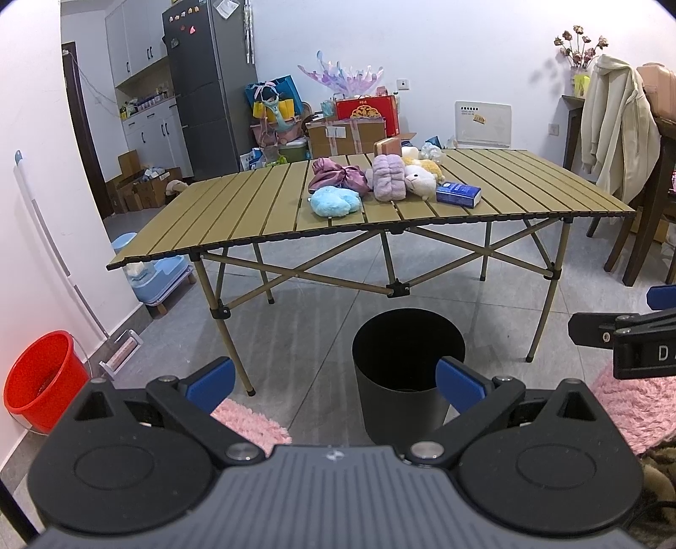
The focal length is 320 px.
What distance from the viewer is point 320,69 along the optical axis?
2141 mm

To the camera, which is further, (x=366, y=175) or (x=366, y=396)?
(x=366, y=175)

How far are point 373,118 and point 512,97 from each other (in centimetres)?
114.2

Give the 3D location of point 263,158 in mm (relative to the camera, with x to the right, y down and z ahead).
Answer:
(-575, -967, 2298)

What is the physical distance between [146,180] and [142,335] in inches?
90.72

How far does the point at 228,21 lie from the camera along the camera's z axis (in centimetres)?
176.4

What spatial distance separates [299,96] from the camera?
7.463 ft

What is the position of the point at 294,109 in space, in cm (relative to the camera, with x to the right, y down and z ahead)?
(-33.4, -137.0, 222.5)

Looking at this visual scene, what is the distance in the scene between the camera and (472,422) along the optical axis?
71 millimetres

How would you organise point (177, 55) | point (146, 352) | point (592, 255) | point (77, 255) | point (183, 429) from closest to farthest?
point (183, 429)
point (77, 255)
point (146, 352)
point (592, 255)
point (177, 55)

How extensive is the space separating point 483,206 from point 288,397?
0.683 meters

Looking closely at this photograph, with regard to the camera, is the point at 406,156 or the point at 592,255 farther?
the point at 592,255

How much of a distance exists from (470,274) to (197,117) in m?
2.304

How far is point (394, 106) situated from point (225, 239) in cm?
177.0

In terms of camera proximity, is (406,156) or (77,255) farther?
(77,255)

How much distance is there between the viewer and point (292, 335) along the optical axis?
1.039 m

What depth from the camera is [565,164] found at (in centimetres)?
184.1

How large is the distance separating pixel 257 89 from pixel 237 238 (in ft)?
6.954

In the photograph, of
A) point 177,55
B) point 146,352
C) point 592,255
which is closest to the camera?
point 146,352

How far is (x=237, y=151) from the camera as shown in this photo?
7.363ft

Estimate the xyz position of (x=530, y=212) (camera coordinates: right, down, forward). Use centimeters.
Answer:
(35.5, -12.8, 49.2)

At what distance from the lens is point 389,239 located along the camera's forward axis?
1.494 metres

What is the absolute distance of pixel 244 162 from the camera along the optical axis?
2.253 m
